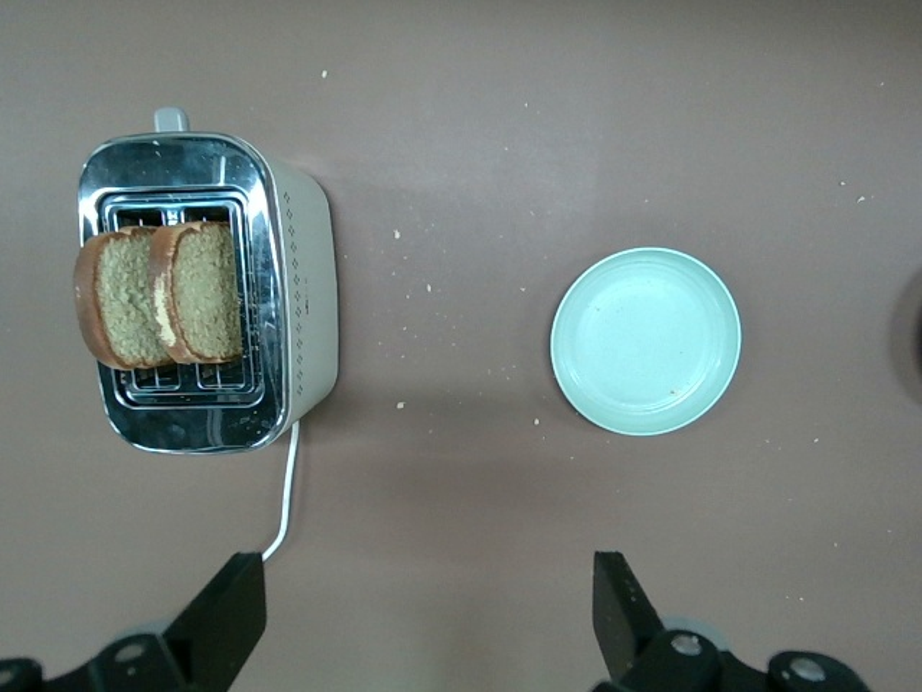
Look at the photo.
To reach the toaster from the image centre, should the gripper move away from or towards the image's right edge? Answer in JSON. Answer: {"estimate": "away from"}
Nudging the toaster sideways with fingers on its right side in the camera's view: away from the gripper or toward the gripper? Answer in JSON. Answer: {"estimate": "away from the gripper"}
